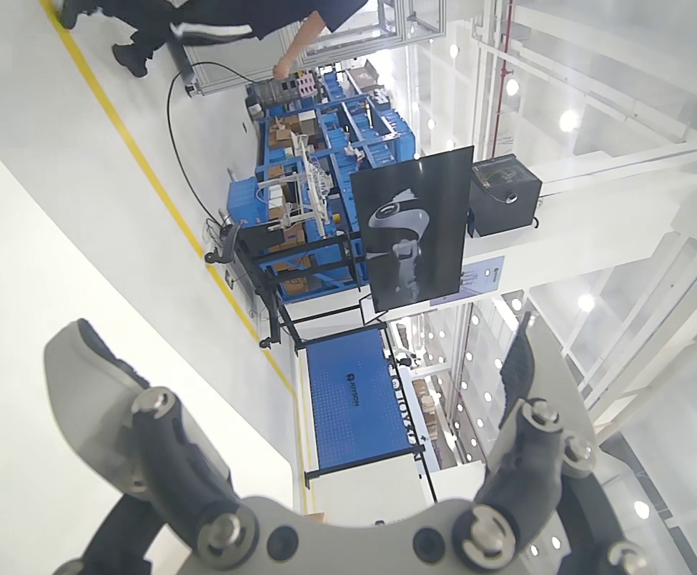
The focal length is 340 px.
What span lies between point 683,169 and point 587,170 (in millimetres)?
1074

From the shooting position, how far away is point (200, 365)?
1835 millimetres

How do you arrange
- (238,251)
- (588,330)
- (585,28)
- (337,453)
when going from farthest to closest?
(588,330)
(585,28)
(337,453)
(238,251)

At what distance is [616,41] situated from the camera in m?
3.838

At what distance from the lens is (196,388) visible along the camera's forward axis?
0.532 meters

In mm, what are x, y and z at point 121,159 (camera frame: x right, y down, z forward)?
(-1019, -574, 1550)

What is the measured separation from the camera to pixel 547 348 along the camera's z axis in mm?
99

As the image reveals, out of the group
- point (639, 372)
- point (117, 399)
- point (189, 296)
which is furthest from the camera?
point (639, 372)

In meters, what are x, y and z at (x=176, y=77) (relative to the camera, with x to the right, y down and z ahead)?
(-1.210, -1.474, 2.424)

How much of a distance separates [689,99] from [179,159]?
17.483 ft

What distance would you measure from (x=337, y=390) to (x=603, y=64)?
16.822ft

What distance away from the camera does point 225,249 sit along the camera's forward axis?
7.423 feet

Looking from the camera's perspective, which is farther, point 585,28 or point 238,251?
point 585,28

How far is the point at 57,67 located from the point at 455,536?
1832 millimetres

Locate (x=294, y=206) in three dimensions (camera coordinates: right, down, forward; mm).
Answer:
(-472, -703, 3024)

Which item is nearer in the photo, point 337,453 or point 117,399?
point 117,399

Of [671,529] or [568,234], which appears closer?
[568,234]

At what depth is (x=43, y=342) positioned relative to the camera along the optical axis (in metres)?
0.290

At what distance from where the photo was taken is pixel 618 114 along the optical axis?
3938mm

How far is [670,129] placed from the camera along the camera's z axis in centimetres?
370.6

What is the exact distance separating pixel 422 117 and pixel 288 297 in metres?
4.452

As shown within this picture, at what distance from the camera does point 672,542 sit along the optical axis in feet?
14.637

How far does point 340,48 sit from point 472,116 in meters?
3.597
